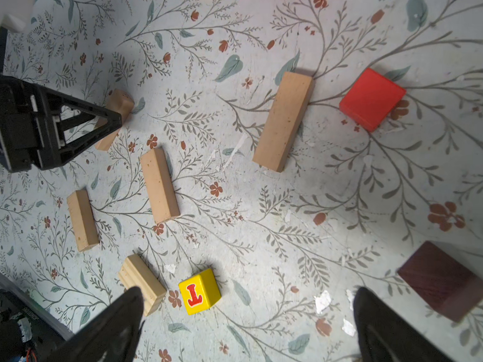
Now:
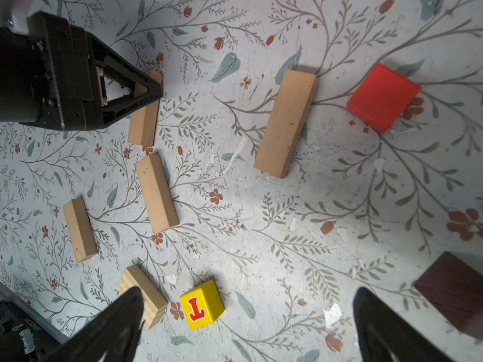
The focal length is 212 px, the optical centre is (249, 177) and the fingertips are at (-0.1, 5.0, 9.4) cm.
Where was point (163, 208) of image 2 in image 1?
[165, 199]
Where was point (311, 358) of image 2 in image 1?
[302, 342]
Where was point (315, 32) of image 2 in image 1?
[313, 38]
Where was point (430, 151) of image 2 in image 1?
[414, 149]
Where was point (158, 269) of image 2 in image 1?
[158, 258]
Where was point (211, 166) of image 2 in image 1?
[212, 160]
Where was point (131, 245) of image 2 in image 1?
[132, 235]
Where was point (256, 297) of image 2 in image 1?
[251, 285]
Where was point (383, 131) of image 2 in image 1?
[372, 130]
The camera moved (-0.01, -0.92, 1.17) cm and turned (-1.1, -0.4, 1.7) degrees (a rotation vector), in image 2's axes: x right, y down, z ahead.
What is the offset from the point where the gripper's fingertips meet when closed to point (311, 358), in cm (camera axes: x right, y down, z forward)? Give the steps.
In image 1: (302, 342)
Lens distortion: small
With the camera's turn undone = (302, 342) rotated by (1.1, 0.4, -1.7) degrees = (308, 334)
Shift in y = 334 − 358 = -24 px
Pixels from centre = 334 − 177 = 157 px
Depth = (focal length × move down − pixels from centre × move ahead) / shift = (212 × (-0.92) − 157 × 1.17) / (-24) = (-195.04 − 183.69) / (-24) = -378.73 / (-24) = 15.8 cm
Right of the camera ≈ 4.7 cm
Down from the camera ≈ 12.7 cm
Offset = (right, down, depth) − fingertips = (4.7, 12.7, 15.8) − (-0.1, 5.0, 9.4) = (4.8, 7.7, 6.4) cm
Would the fingertips close on that exact spot? no
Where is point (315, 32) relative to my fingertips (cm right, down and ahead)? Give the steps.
In image 1: (313, 38)
Lens distortion: small
With the camera's turn undone = (313, 38) rotated by (1.1, 0.4, -1.7) degrees = (311, 30)
Shift in x = 311 − 315 = -4 px, too small to triangulate
Depth ≈ 16.7 cm
Right of the camera ≈ 5.3 cm
Down from the camera ≈ -10.7 cm
Offset = (right, down, depth) − fingertips = (5.3, -10.7, 16.7) − (-0.1, 5.0, 9.4) = (5.4, -15.7, 7.3) cm
Would the fingertips close on that exact spot? no
